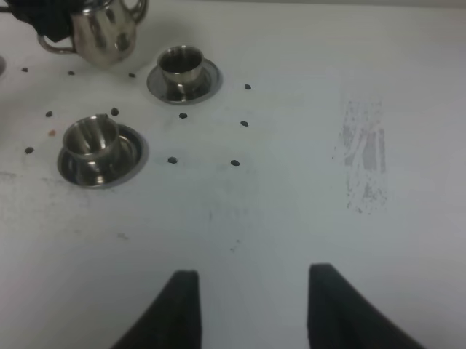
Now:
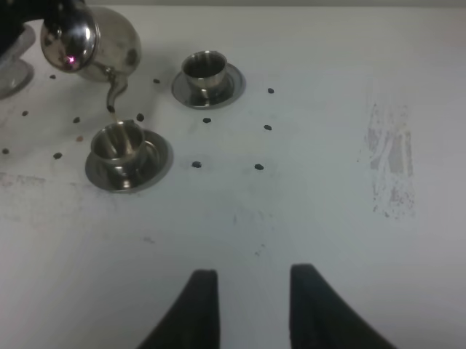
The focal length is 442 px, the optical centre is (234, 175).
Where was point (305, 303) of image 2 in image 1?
on the gripper
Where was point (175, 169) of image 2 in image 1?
[150, 165]
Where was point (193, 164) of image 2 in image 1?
[168, 160]
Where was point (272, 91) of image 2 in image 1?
[249, 88]
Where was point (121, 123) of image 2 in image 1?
[94, 117]
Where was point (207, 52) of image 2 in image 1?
[183, 47]
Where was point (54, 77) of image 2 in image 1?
[26, 70]
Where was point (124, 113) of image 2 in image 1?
[97, 108]
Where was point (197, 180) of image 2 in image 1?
[173, 176]
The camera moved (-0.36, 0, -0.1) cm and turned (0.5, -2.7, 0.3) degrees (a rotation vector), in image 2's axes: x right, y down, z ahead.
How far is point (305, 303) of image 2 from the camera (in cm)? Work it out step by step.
Match in image 1: it moves with the camera, so can't triangulate
Depth ≈ 9.6 cm
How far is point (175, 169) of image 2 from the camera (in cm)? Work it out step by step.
Match in image 1: (150, 165)
Lens distortion: small
With the camera's turn undone = (150, 165) rotated by (-0.5, 2.7, -0.3) degrees = (171, 169)
Shift in x = 171 - 175 = -4 px, too small to triangulate
Depth ≈ 49.0 cm
